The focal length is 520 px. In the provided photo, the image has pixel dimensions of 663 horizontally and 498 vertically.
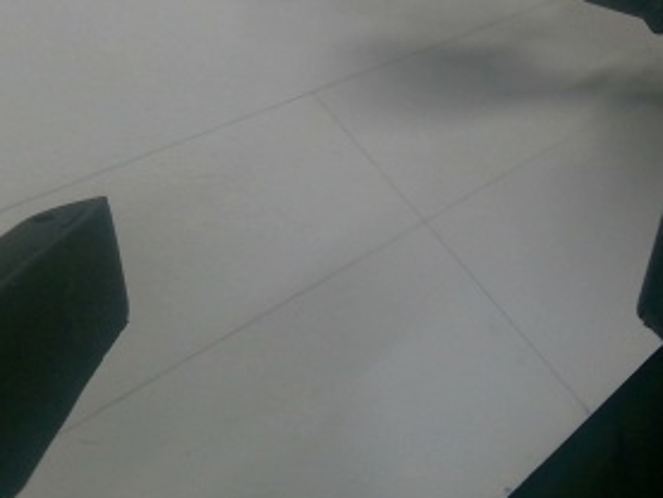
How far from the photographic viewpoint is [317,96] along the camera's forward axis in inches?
10.59

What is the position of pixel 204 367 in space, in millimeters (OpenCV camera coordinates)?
(-46, 43, 188)

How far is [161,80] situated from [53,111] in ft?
0.17

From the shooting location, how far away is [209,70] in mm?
267

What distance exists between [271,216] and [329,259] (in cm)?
3.2

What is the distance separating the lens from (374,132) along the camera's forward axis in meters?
0.26

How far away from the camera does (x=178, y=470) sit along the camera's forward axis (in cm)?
16.9

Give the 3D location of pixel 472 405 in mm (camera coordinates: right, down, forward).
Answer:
(55, 61, 197)

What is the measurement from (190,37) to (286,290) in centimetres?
15.5

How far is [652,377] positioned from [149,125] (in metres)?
0.25

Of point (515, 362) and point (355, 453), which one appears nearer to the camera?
point (355, 453)

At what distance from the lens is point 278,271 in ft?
0.70

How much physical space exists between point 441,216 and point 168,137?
0.429ft

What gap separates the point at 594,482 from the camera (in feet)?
0.62

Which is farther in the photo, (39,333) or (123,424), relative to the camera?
(123,424)

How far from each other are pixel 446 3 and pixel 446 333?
0.743 ft

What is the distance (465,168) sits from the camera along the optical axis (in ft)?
0.85

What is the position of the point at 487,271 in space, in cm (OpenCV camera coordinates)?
(7.0, 1.0, 23.0)

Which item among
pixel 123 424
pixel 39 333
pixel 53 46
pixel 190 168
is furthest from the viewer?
pixel 53 46

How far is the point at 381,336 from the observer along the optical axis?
8.11 inches

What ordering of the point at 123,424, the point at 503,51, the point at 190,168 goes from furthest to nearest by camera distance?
the point at 503,51
the point at 190,168
the point at 123,424

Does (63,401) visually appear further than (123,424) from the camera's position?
No

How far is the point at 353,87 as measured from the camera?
0.28m
